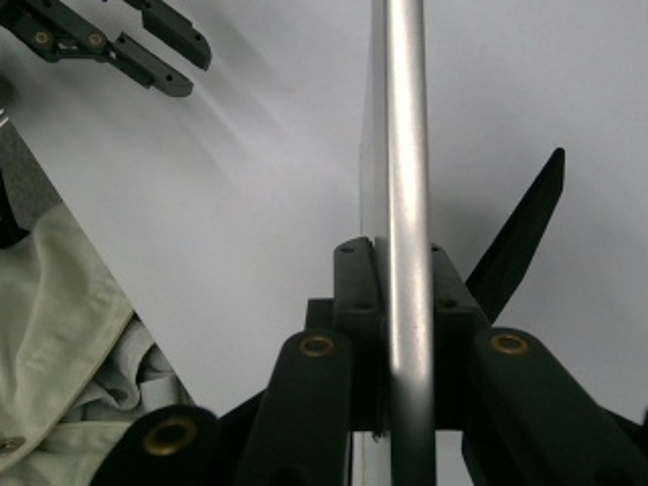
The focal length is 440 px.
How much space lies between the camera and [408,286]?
2.78 inches

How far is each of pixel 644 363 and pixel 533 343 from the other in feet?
0.635

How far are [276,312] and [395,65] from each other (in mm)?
208

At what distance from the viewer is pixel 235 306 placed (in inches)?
10.72

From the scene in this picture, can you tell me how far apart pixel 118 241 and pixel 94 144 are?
0.075 metres

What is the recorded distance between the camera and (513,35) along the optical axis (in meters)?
0.251

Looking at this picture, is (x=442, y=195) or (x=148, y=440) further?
(x=442, y=195)

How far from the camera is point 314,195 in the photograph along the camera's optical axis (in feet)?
0.883

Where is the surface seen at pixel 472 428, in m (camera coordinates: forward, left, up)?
(0.073, -0.025, -0.031)

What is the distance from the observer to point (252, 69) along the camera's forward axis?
294 millimetres

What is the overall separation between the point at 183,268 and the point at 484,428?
9.71 inches

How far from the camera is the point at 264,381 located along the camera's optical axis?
0.856ft

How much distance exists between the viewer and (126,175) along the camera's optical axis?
30.7 centimetres

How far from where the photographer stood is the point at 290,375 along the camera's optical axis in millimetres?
64

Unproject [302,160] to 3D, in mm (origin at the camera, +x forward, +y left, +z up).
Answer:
(275, 13, 51)

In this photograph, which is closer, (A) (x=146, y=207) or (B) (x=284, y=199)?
(B) (x=284, y=199)

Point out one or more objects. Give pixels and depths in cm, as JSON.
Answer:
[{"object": "pale sleeve", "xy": [19, 335], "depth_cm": 30.7}]
